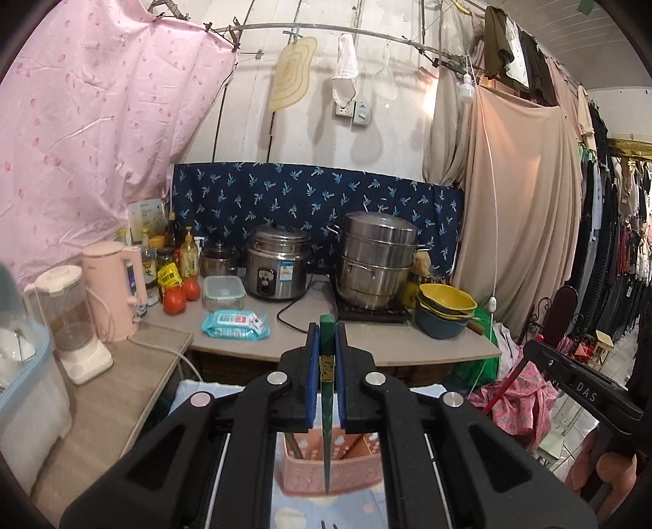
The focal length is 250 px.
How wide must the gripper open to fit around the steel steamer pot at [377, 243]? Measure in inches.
10.2
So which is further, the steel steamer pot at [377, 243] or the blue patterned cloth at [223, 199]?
blue patterned cloth
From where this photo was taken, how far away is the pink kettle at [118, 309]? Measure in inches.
18.5
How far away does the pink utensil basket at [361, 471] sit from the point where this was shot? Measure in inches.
10.9
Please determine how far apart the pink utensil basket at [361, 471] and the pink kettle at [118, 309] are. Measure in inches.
25.4
